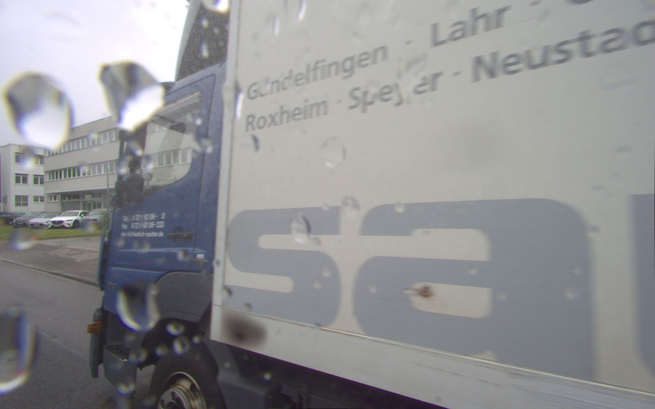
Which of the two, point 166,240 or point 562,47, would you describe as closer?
point 562,47

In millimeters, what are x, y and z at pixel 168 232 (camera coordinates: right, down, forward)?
(-1022, 138, 2148)

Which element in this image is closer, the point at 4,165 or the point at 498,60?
the point at 498,60

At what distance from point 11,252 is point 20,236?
6947mm

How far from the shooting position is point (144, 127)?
91.8 inches

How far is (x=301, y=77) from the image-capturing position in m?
1.27

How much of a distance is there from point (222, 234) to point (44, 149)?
80678 millimetres

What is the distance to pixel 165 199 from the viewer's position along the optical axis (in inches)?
87.6

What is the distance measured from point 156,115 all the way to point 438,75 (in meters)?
2.26

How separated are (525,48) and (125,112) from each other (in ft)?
8.02

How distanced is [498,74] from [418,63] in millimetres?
265

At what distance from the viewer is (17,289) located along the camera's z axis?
6.84 metres

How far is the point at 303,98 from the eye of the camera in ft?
4.37

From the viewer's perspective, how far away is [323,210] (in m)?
1.36

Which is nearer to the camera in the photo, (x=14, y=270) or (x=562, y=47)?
(x=562, y=47)

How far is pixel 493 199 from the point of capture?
3.36 ft

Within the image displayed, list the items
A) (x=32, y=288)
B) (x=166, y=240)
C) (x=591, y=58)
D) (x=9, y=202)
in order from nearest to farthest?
(x=591, y=58), (x=166, y=240), (x=32, y=288), (x=9, y=202)

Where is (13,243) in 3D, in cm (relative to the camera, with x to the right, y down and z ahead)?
(-1513, 151, 1612)

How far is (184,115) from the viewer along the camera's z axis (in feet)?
8.69

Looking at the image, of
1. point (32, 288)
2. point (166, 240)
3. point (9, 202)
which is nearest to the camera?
point (166, 240)

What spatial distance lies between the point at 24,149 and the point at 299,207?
80381 millimetres

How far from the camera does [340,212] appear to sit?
1604mm

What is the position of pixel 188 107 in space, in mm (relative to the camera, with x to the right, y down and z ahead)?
(-1037, -740, 2499)
